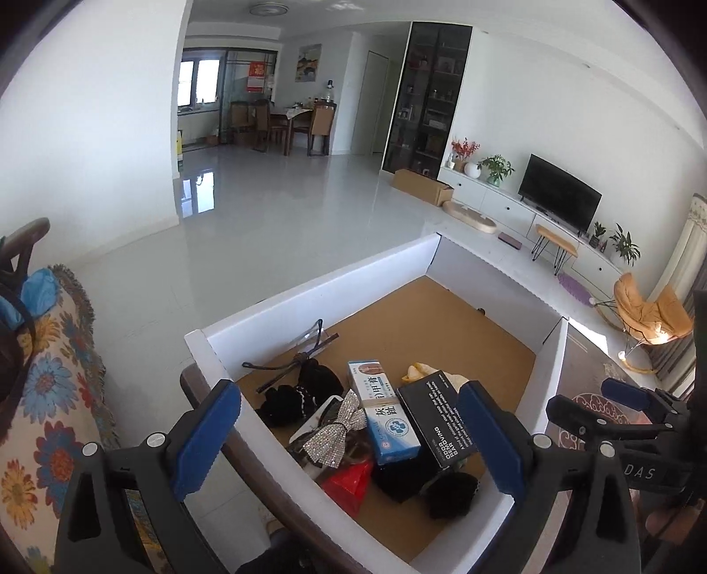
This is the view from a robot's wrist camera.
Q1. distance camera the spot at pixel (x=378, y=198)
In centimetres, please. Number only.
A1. 253.2

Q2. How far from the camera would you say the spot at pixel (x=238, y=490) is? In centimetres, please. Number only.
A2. 62.7

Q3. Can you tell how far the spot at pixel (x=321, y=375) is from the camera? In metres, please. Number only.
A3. 0.293

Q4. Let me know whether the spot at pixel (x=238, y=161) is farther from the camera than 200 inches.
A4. no

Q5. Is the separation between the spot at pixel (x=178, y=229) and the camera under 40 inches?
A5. no

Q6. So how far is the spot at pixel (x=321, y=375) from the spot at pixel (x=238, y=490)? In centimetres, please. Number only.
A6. 65.0

